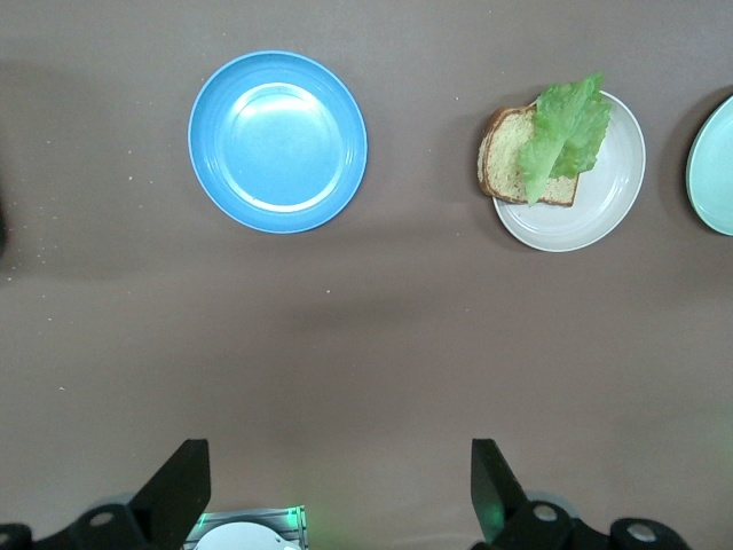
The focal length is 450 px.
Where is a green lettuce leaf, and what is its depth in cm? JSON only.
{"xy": [574, 114], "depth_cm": 49.1}
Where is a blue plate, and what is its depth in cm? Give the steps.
Pixel: (278, 132)
Edges: (212, 76), (343, 207)
Size in pixels = sqrt((343 - 212)^2 + (207 - 76)^2) = 185 px
True size: about 19.9 cm
Depth = focal length * true size / size in pixels = 450 * 19.9 / 185 = 48.4 cm
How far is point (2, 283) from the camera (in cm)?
53.9
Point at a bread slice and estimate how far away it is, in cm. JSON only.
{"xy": [510, 128], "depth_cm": 49.3}
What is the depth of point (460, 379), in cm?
64.8
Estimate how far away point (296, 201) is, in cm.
53.7
